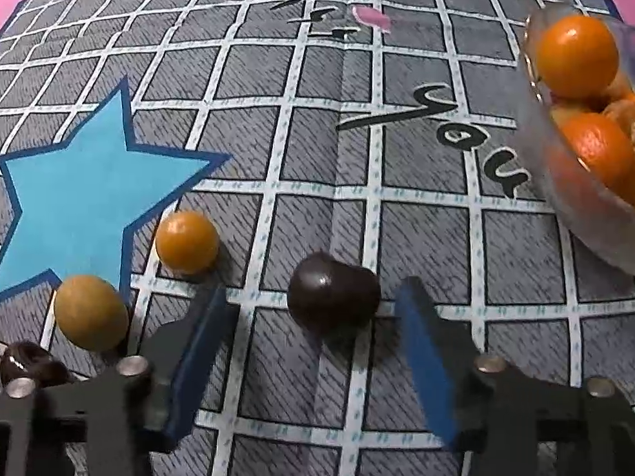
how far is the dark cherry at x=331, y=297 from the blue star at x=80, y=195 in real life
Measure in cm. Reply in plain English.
A straight line from the blue star at x=80, y=195 to the dark cherry at x=331, y=297 would be 12.1 centimetres long.

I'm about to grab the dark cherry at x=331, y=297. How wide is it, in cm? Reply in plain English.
In reality, the dark cherry at x=331, y=297 is 2.6 centimetres wide.

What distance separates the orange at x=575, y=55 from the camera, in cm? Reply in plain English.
Relative to the camera, the orange at x=575, y=55 sits at a depth of 11.9 centimetres.

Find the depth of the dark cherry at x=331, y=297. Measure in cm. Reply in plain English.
The z-distance from the camera to the dark cherry at x=331, y=297 is 10.8 centimetres.

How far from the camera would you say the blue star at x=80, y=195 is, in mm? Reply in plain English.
From the viewpoint of this photo, the blue star at x=80, y=195 is 155 millimetres away.

